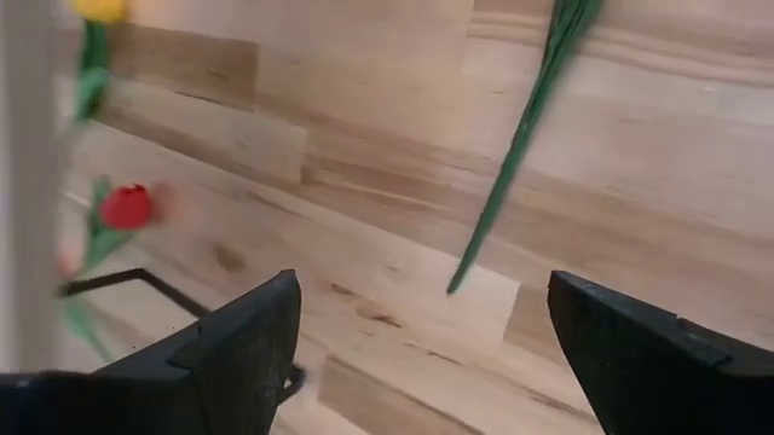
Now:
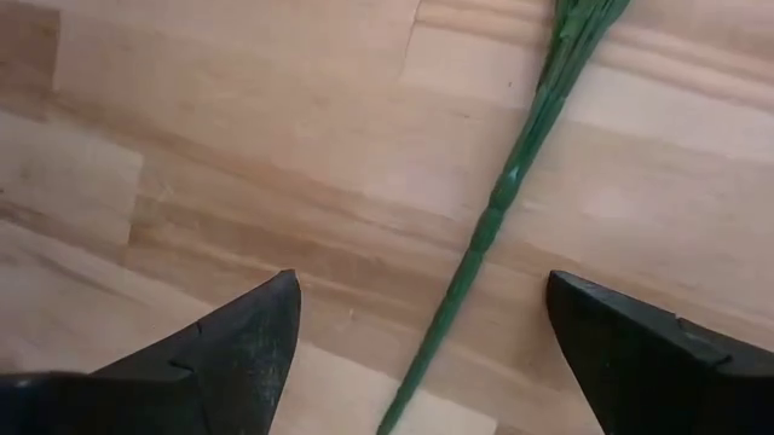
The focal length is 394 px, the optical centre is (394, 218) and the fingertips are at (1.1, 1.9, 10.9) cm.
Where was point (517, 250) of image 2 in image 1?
[529, 176]
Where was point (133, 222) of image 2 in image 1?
[302, 170]
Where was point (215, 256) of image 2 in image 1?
[351, 188]
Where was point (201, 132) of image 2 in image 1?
[342, 113]
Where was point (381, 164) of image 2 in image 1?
[449, 127]
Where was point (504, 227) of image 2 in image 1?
[521, 162]
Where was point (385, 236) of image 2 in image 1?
[451, 171]
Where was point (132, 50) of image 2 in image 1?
[301, 65]
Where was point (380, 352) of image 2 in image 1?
[448, 241]
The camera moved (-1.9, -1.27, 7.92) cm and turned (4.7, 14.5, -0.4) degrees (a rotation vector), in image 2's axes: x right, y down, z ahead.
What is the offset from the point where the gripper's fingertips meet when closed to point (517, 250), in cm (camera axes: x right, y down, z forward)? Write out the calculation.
In image 1: (529, 176)
Lens distortion: small
With the camera's turn undone = (529, 176) rotated by (-4.7, -14.5, 0.4) degrees = (424, 211)
Parallax in x = 424 - 517 = -93 px
Pixels from centre = 424 - 394 = 30 px
Depth = (focal length · move right - pixels from centre · move ahead) / parallax = (394 · (-1.9) - 30 · 7.92) / (-93) = (-748.6 - 237.6) / (-93) = -986.2 / (-93) = 10.6 cm
Right of the camera = (x - centre x) · depth / focal length = (517 - 394) · 10.6 / 394 = 3.3 cm
Down from the camera = (y - centre y) · depth / focal length = (250 - 218) · 10.6 / 394 = 0.9 cm
From the fingertips = (right, down, depth) - fingertips = (3.3, 0.9, 10.6) - (1.1, 1.9, 10.9) = (2.2, -1.0, -0.3) cm
If I closed now, would that point be between the fingertips? maybe
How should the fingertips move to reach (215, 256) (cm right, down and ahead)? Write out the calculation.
In image 1: (351, 188)
Lens distortion: small
With the camera's turn undone = (351, 188) rotated by (-4.7, -14.5, 0.4) degrees = (245, 219)
Parallax in y = 219 - 256 = -37 px
Pixels from centre = 219 - 218 = 1 px
Depth = (focal length · move down - pixels from centre · move ahead) / parallax = (394 · (-1.27) - 1 · 7.92) / (-37) = (-500.38 - 7.92) / (-37) = -508.3 / (-37) = 13.7 cm
Right of the camera = (x - centre x) · depth / focal length = (215 - 394) · 13.7 / 394 = -6.2 cm
Down from the camera = (y - centre y) · depth / focal length = (256 - 218) · 13.7 / 394 = 1.3 cm
From the fingertips = (right, down, depth) - fingertips = (-6.2, 1.3, 13.7) - (1.1, 1.9, 10.9) = (-7.3, -0.6, 2.8) cm
If I closed now, would that point be between the fingertips? no
